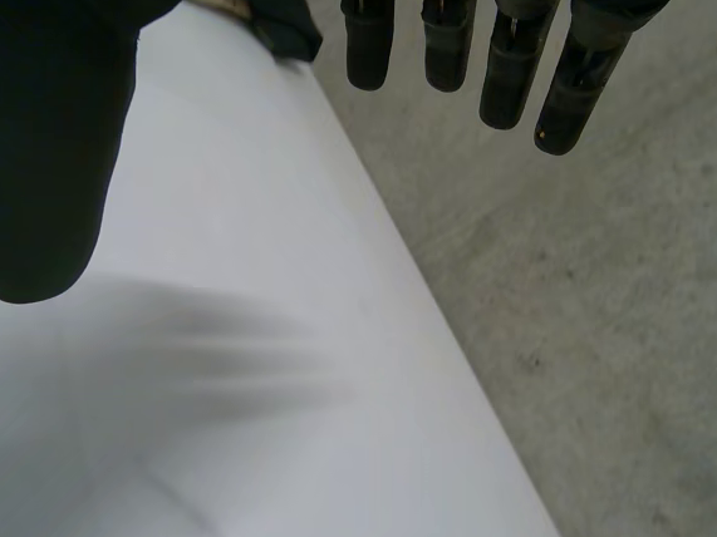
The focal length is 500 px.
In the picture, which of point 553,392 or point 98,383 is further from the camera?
point 553,392

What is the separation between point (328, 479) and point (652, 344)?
45.4 cm

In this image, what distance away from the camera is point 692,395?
53.9 cm

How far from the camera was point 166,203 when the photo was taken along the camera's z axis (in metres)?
0.292

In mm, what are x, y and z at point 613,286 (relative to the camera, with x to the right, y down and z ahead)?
(303, 22, 592)

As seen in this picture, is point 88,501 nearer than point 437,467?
Yes

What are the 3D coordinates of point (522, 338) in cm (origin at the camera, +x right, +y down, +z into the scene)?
(20.9, 8.9, 63.3)

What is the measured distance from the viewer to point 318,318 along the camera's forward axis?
36.9cm

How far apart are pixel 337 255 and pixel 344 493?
23.6 centimetres

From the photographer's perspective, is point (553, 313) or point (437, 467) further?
point (553, 313)

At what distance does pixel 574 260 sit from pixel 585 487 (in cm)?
26.7

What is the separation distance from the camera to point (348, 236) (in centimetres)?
53.1

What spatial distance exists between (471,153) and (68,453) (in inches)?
25.06

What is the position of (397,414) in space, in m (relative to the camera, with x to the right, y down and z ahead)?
(0.031, 0.115, 0.391)

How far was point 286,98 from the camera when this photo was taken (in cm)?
63.1

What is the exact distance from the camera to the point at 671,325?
55.8cm

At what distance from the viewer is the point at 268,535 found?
22.1 centimetres

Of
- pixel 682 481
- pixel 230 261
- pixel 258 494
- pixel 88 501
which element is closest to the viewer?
pixel 88 501

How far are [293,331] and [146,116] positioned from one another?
0.576ft

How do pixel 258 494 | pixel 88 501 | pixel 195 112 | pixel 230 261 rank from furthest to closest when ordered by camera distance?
pixel 195 112 → pixel 230 261 → pixel 258 494 → pixel 88 501

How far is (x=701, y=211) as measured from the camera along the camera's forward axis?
1.838 feet

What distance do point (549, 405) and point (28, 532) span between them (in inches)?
22.58

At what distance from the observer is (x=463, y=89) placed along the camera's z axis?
0.724 meters
